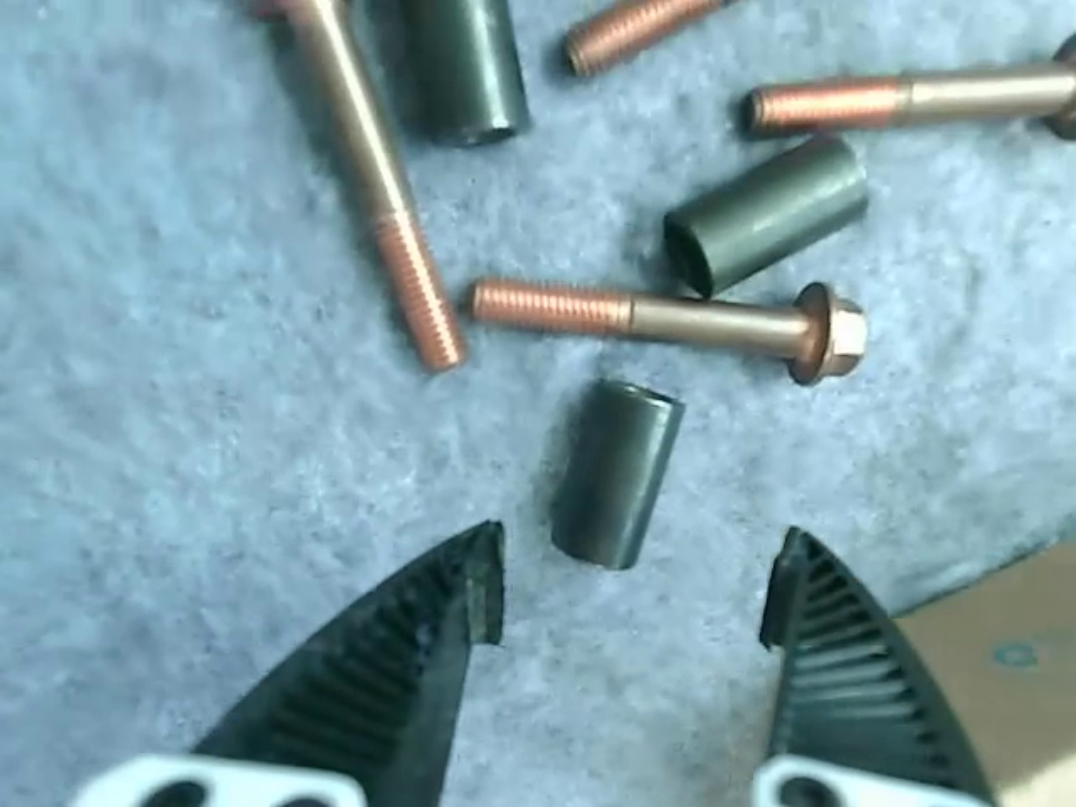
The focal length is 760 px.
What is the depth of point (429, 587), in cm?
10.9
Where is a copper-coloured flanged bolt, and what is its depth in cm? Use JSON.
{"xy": [673, 313], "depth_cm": 14.3}
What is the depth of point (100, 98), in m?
0.13
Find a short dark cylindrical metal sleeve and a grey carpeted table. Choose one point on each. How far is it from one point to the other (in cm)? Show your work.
Short dark cylindrical metal sleeve: at (619, 471), depth ≈ 14.2 cm
Grey carpeted table: at (168, 421), depth ≈ 14.0 cm
Difference in the image plane ≈ 8.4 cm
Depth difference = 14.2 - 14.0 = 0.2 cm
Total distance = √(difference in the image plane² + depth difference²) = √(8.4² + 0.2²) = 8.4 cm
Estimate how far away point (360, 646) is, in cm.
9.5
